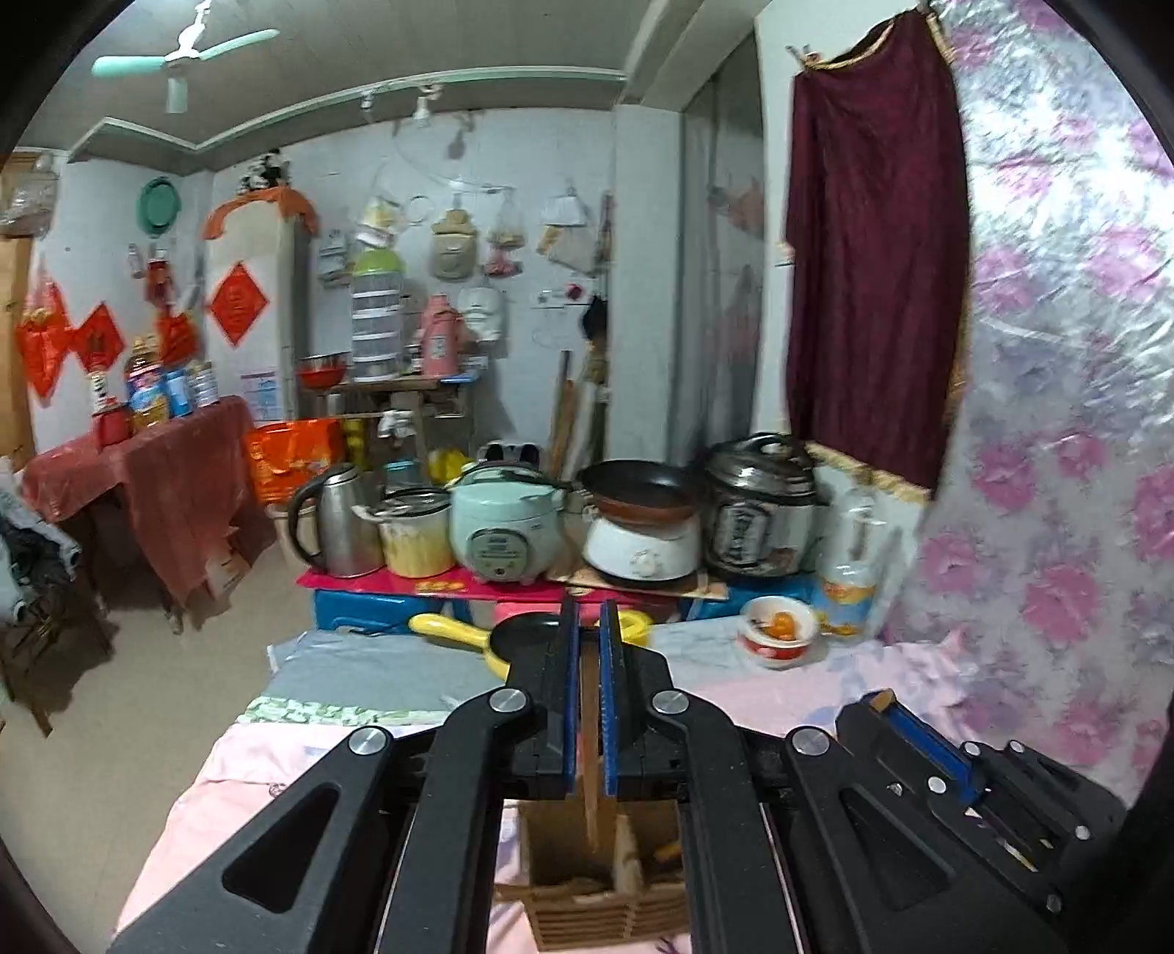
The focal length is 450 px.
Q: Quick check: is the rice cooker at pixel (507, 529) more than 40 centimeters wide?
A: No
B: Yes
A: A
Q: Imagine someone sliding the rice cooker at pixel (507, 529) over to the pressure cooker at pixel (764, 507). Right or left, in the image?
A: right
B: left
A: A
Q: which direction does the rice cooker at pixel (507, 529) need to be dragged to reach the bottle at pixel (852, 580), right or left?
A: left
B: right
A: B
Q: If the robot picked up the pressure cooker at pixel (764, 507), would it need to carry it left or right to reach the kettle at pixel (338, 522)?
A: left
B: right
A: A
